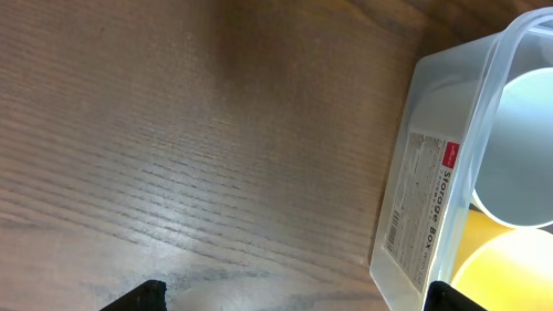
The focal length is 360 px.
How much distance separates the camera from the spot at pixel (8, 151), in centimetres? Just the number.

21.9

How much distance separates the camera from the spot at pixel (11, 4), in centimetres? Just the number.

20.6

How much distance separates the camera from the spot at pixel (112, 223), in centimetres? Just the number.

23.4

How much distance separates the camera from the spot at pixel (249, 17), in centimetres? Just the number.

22.2

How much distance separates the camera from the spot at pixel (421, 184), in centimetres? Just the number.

19.0

